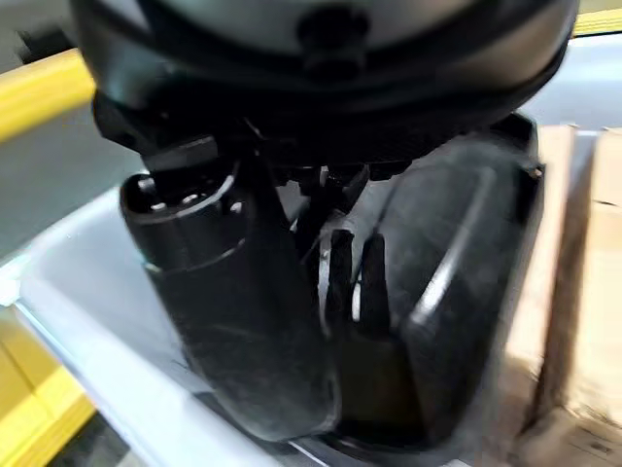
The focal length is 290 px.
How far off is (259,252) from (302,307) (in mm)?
19

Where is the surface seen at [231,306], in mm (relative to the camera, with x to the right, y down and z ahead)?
(-16, 13, 61)

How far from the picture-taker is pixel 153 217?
0.053m

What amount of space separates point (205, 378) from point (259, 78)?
0.228 feet

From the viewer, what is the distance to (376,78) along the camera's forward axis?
0.155ft

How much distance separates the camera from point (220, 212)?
5.3 cm

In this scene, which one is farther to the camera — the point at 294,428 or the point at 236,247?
the point at 294,428

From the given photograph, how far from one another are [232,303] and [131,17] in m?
0.051

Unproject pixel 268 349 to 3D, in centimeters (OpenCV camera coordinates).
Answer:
(-0.9, 2.5, 6.7)

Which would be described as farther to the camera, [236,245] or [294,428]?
[294,428]

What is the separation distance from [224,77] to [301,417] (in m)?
0.084

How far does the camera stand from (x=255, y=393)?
0.244 feet

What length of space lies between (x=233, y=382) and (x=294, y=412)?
20 millimetres

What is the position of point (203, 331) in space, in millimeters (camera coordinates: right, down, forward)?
(-23, 19, 64)

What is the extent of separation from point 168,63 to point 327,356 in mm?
73

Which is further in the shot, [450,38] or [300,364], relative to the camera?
[300,364]

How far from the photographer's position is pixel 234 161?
0.056m

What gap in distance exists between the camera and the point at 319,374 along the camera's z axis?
7.7 cm

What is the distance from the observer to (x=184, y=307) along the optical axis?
0.061 m

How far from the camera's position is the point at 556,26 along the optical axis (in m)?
0.043

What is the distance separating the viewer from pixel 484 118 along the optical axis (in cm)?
5.3
